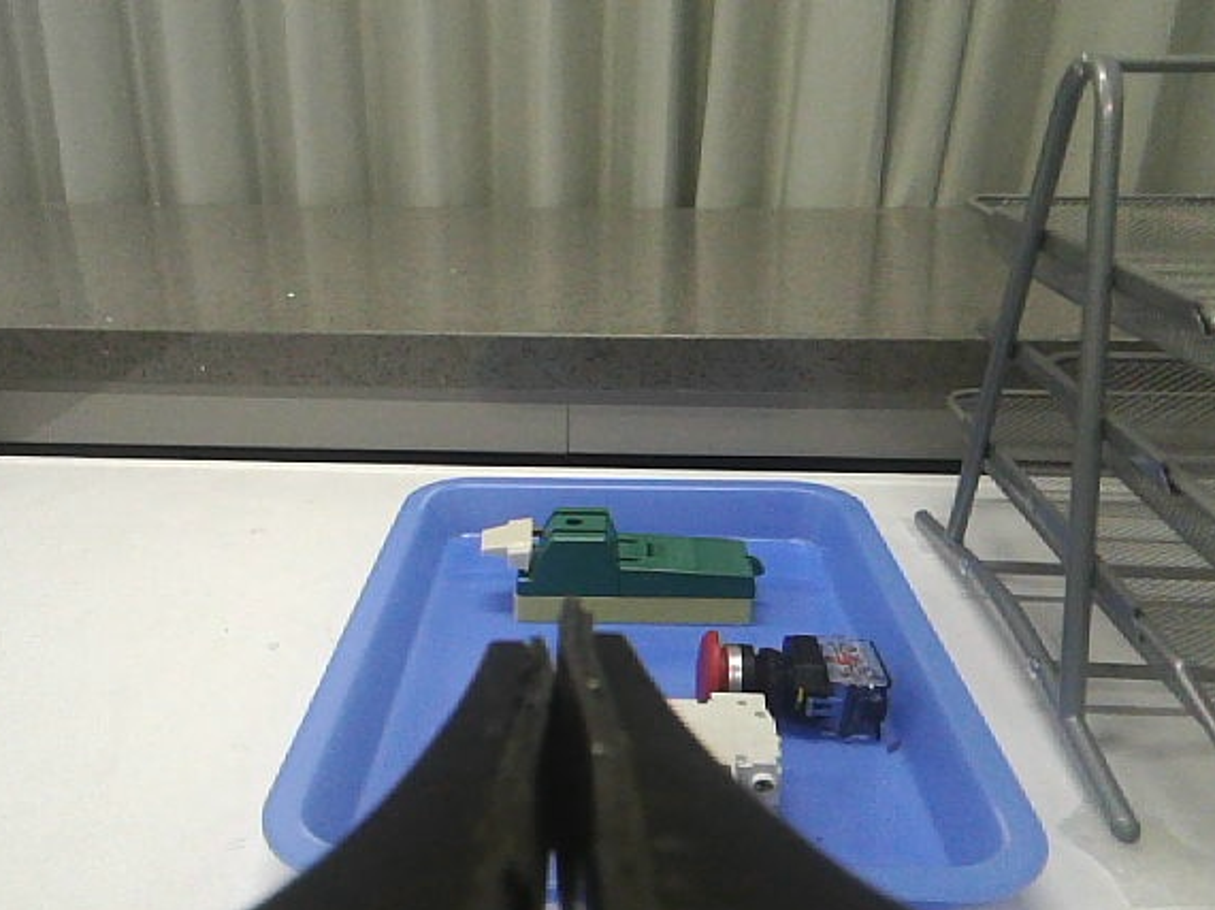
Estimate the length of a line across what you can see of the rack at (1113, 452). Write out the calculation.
Real size ≈ 27.4 cm
Opposite edges: (1076, 62), (1076, 753)
Size in the image = 753 − 62 = 691 px
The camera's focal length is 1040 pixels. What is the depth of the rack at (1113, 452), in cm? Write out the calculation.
Depth = focal length × real size / size in the image = 1040 × 27.4 / 691 = 41.2 cm
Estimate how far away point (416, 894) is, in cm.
6.7
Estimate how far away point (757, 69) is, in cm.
113.4
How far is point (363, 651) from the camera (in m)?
0.453
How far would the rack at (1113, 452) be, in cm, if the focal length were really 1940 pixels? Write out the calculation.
Depth = focal length × real size / size in the image = 1940 × 27.4 / 691 = 76.9 cm
